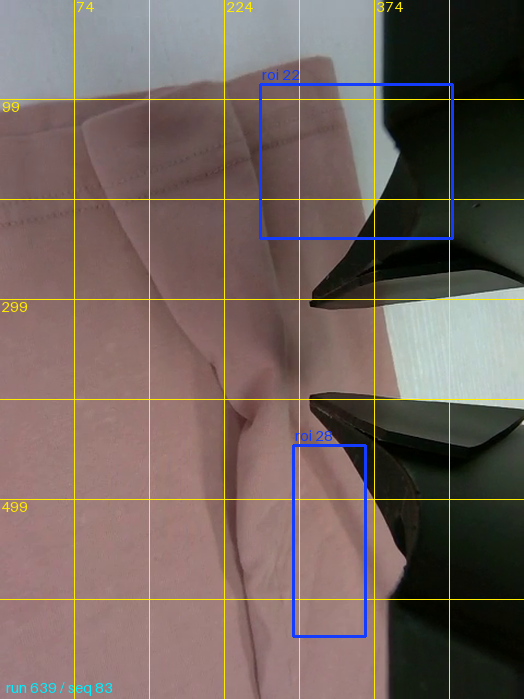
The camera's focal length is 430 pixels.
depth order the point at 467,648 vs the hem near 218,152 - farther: the hem near 218,152
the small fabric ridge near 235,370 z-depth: 169 mm
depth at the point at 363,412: 107 mm
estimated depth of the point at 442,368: 222 mm
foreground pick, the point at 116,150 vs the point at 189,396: the point at 116,150
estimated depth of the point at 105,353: 156 mm
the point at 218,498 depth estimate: 180 mm
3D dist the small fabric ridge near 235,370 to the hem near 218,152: 81 mm
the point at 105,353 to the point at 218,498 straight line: 76 mm
